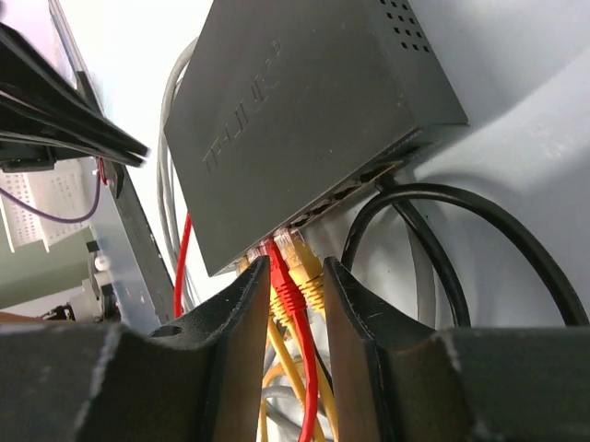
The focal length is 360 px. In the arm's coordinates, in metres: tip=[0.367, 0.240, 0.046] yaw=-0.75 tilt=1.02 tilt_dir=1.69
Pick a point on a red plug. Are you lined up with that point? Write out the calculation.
Red plug: at (284, 276)
Where the gripper would land if lowered vertically: (298, 263)
Error right in the picture: about -0.006 m
Error up in the picture: about -0.008 m
Picture right, in the arm's axes = (cos(yaw), sin(yaw)) = (cos(-0.75), sin(-0.75)) = (0.732, -0.682)
Picture up, in the arm's axes = (-sin(yaw), cos(yaw)) = (0.682, 0.732)
Move = error right * picture right + error up * picture up = -0.006 * (0.732, -0.682) + (-0.008) * (0.682, 0.732) = (-0.010, -0.002) m
Goal = tip + move = (0.367, 0.240) + (-0.010, -0.002) = (0.357, 0.238) m
Distance to move = sqrt((-0.010)^2 + (-0.002)^2) = 0.010 m
Lined up (within 0.02 m)? 0.010 < 0.02, so yes
